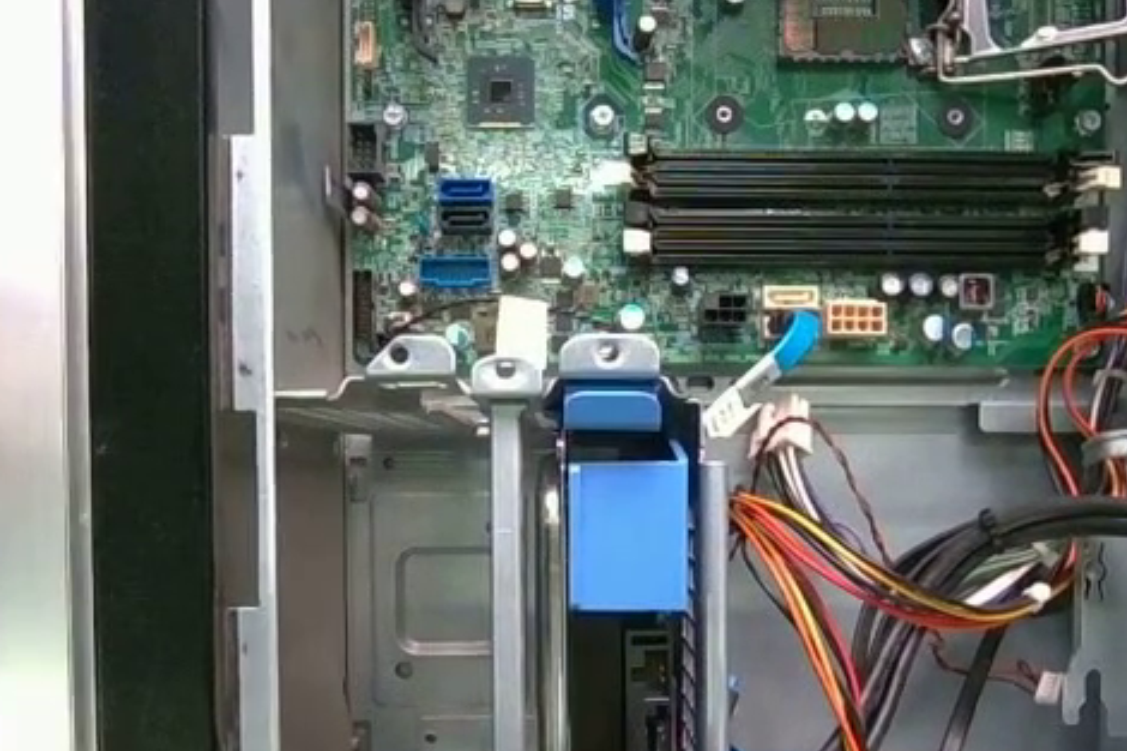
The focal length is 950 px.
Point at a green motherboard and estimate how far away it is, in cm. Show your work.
Pixel: (670, 65)
Opposite edges: (351, 140), (1104, 140)
Apparent size = 1104 - 351 = 753 px
Physical size ≈ 24.8 cm
Depth = focal length × physical size / apparent size = 950 × 24.8 / 753 = 31.3 cm
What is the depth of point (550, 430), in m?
0.177
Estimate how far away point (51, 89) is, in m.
0.320
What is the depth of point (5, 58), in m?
0.319
